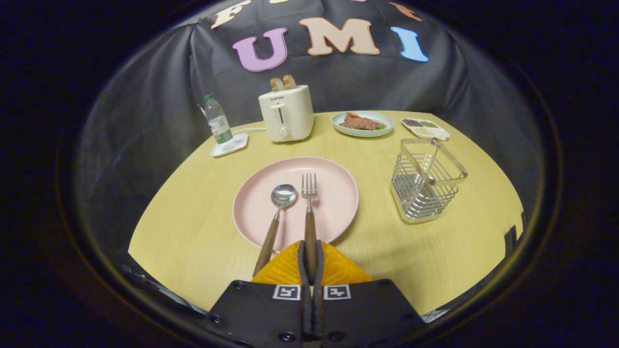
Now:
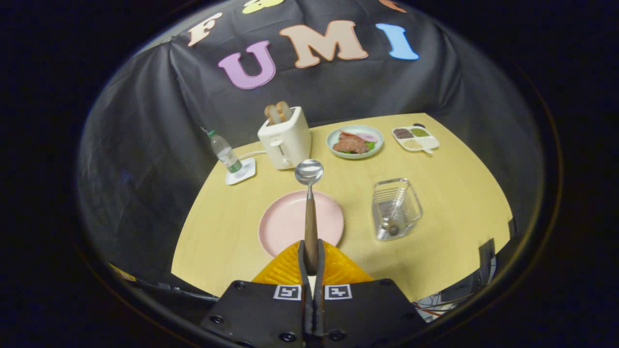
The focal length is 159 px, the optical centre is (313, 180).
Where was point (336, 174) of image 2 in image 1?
[340, 151]
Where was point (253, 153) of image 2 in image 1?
[248, 130]
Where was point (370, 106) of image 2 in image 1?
[376, 100]
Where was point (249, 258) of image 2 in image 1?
[214, 239]
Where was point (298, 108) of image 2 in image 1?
[304, 86]
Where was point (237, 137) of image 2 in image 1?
[234, 118]
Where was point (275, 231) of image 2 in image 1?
[256, 205]
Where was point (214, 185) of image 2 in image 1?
[197, 159]
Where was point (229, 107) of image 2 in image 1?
[233, 86]
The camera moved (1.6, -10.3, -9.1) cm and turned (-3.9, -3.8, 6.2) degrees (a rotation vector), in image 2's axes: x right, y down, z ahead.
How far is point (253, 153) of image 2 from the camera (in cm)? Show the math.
Match in image 1: (248, 130)
Lens distortion: too large to triangulate
Depth ≈ 69.0 cm
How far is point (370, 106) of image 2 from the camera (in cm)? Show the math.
Match in image 1: (376, 100)
Lens distortion: too large to triangulate
Depth ≈ 68.2 cm
